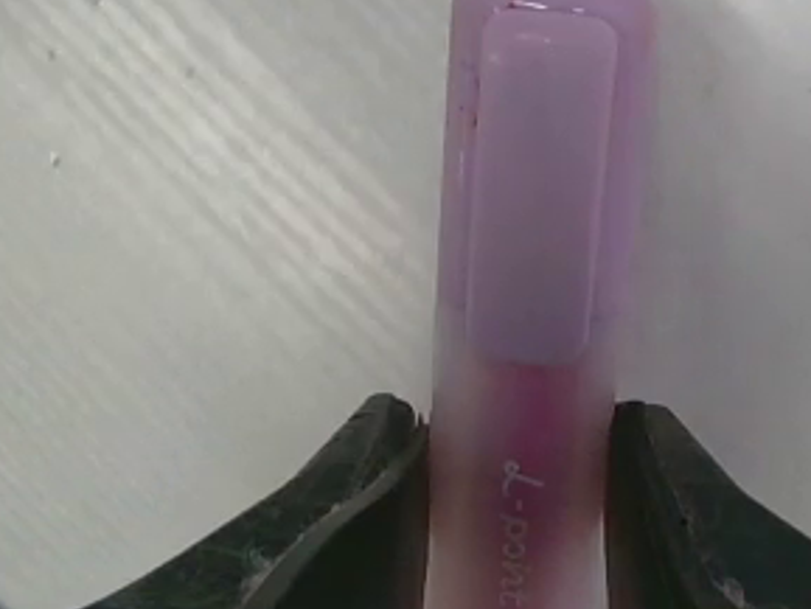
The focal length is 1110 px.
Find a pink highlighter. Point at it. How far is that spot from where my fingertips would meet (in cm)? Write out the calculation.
Where the fingertips would meet: at (518, 427), depth: about 14.9 cm
Pink highlighter: at (554, 43), depth: about 11.9 cm
Ahead = object depth - fingertip depth = 11.9 - 14.9 = -3.0 cm
Right of the fingertips: about 0.4 cm
Down from the fingertips: about -4.5 cm
Straight-line distance = sqrt(ahead^2 + right^2 + down^2) = sqrt((-3.0)^2 + 0.4^2 + (-4.5)^2) = 5.4 cm
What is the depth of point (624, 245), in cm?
13.0
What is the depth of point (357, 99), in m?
0.159
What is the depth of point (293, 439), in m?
0.172
